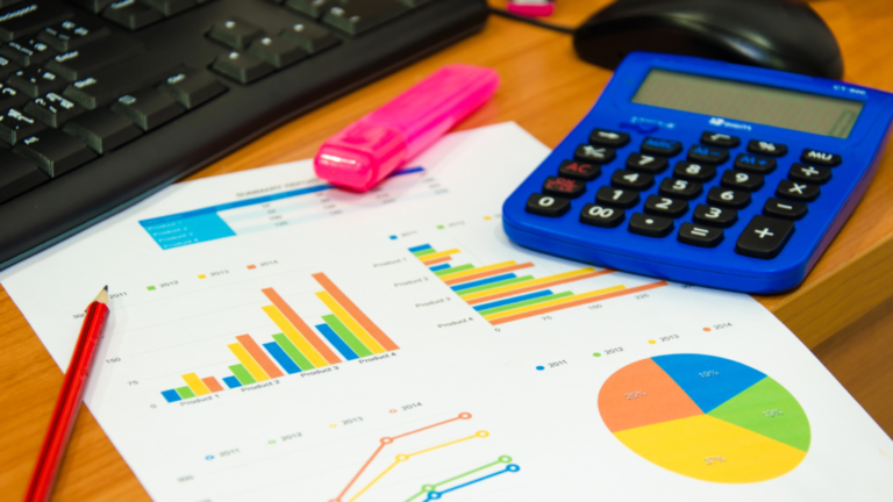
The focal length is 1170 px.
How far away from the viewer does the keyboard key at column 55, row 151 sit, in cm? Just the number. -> 42.7
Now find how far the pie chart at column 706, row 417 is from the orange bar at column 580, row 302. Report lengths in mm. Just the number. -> 64
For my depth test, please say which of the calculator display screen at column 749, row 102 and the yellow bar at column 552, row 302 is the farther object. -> calculator display screen
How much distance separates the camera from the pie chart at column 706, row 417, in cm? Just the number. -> 35.3
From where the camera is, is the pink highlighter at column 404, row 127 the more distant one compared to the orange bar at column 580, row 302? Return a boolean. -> True
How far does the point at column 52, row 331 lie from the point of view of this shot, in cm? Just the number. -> 38.2
